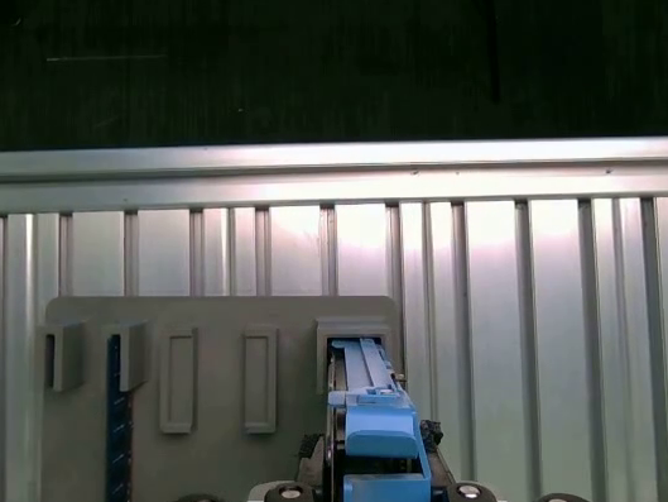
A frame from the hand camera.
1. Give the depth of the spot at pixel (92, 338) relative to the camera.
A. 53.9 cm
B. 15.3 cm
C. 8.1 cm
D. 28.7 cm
D
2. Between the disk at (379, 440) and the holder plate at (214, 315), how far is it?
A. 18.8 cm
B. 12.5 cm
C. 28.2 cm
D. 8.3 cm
A
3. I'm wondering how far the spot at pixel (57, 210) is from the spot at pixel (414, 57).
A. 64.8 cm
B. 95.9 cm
B
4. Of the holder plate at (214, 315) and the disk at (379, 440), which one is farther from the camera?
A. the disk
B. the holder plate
B
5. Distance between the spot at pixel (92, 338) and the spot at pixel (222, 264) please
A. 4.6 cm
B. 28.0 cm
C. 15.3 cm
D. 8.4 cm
D
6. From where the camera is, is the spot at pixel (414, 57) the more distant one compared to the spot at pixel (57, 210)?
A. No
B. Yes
B
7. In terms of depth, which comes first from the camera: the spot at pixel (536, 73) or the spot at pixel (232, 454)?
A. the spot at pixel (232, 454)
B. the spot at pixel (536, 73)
A
